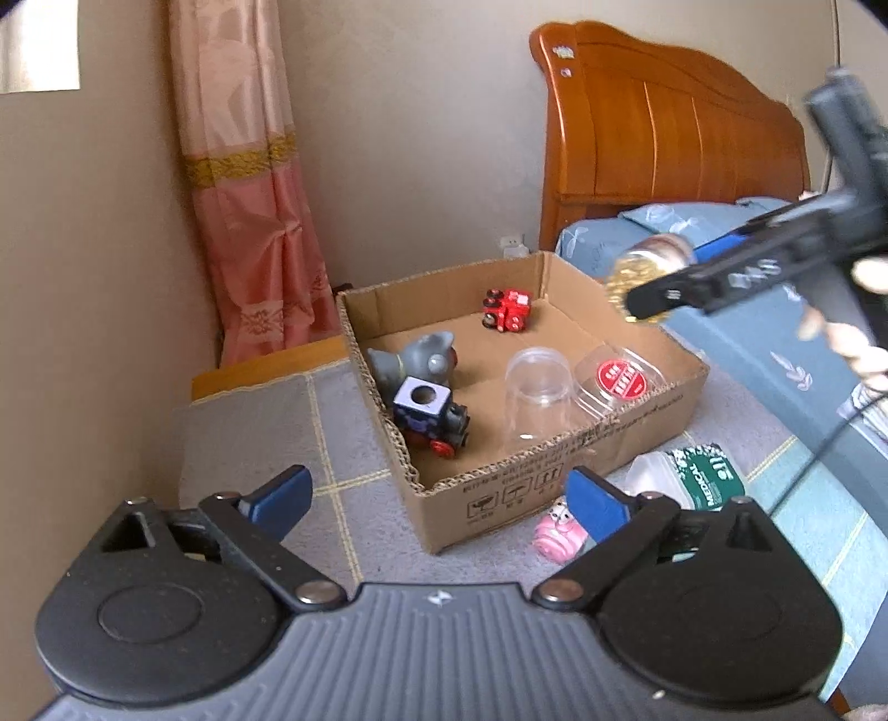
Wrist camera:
From the viewpoint of this photo, the green label is 252 mm away.
The physical width of the small red toy comes out to 47 mm.
When the wooden headboard and the small red toy are compared by camera distance, the farther is the wooden headboard.
